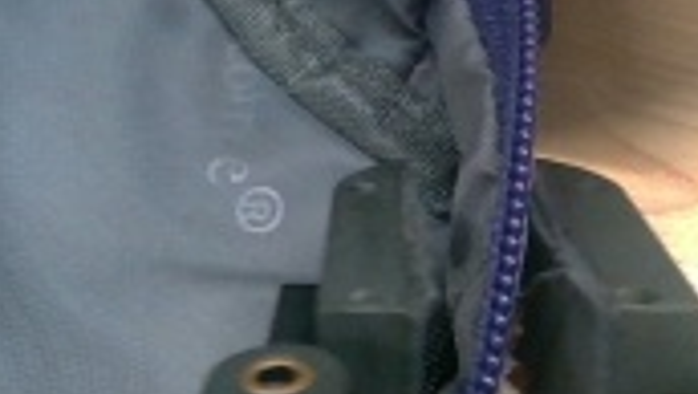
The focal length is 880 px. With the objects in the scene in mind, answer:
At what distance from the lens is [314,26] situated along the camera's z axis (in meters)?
0.118

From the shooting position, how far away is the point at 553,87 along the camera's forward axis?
13.0 cm

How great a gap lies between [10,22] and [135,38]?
0.019 m

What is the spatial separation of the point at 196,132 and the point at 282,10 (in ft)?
0.076

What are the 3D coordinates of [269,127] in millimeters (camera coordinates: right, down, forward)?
(-10, -8, 109)

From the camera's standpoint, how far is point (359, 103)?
10.9 centimetres

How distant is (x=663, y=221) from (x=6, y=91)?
0.088 m

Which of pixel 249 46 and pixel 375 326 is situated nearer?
pixel 375 326

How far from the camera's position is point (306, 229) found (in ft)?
0.323

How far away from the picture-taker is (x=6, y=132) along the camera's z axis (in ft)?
0.359

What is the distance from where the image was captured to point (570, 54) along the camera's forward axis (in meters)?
0.132

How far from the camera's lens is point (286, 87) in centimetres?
11.2

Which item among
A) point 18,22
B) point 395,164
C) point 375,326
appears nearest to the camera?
point 375,326

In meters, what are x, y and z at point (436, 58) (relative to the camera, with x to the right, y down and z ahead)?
(0.011, -0.017, 0.106)

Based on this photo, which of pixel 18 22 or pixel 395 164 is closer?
pixel 395 164

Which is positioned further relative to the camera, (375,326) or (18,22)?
(18,22)

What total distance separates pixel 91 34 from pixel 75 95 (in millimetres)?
12

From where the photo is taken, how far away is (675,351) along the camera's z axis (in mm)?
73

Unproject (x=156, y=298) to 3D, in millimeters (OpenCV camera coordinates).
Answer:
(-20, 11, 96)

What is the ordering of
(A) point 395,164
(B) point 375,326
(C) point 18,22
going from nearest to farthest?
(B) point 375,326
(A) point 395,164
(C) point 18,22

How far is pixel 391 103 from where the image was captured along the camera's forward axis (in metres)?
0.109

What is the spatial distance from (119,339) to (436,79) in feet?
0.154
